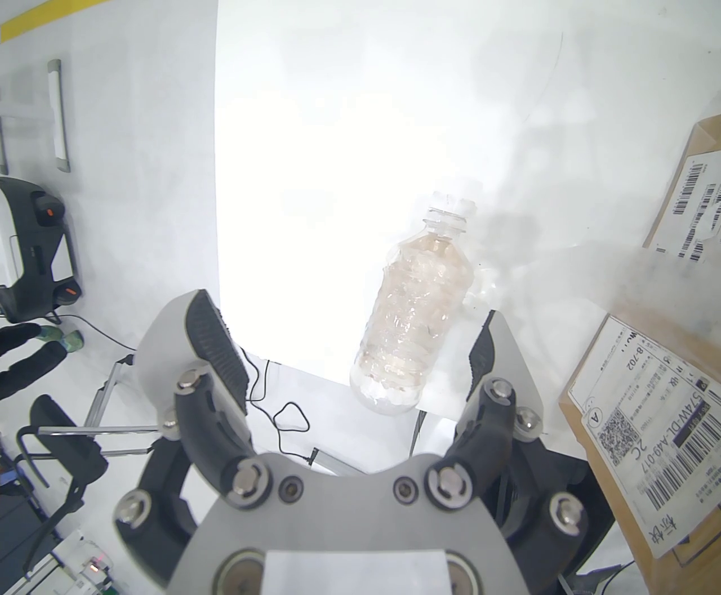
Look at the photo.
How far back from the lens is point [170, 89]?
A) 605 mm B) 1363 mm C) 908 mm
C)
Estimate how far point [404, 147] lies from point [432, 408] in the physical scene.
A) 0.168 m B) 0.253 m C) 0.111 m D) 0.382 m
B)
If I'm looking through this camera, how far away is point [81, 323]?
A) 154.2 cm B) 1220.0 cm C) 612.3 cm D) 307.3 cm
A)
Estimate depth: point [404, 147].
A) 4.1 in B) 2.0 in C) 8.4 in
C)
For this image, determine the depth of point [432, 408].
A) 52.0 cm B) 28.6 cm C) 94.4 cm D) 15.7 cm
B)
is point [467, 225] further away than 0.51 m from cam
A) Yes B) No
B)
